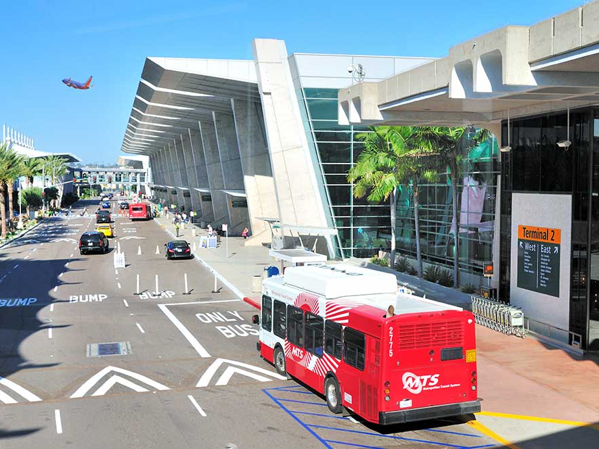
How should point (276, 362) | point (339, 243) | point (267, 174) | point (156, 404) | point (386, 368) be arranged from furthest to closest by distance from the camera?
1. point (267, 174)
2. point (339, 243)
3. point (276, 362)
4. point (156, 404)
5. point (386, 368)

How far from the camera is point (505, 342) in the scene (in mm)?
20896

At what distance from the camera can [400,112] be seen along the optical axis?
22893mm

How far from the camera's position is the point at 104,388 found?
15917mm

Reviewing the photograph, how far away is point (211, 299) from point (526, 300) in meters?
14.4

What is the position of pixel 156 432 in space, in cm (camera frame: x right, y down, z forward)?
(-276, 401, 1279)

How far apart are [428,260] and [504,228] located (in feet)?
49.2

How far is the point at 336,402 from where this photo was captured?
46.1 ft

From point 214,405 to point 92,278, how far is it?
25.1 metres

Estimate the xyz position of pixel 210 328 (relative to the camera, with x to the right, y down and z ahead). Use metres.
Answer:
(-3.19, 3.71, 23.76)

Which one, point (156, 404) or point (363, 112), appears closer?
point (156, 404)

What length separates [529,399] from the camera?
15259 millimetres

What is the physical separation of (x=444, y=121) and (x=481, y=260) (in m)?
10.2

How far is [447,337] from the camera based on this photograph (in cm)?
1294

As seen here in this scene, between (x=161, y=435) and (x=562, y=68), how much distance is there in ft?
37.8

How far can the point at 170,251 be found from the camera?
4753 cm

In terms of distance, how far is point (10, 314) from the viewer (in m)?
26.6

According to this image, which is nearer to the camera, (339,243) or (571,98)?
(571,98)

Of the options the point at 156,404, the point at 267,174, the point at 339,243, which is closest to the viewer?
the point at 156,404

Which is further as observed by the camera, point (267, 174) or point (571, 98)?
point (267, 174)

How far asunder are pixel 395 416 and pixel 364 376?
93cm

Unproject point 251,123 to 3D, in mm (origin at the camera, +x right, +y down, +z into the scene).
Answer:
(-4178, -8791, 57860)

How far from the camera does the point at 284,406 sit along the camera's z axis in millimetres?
14614
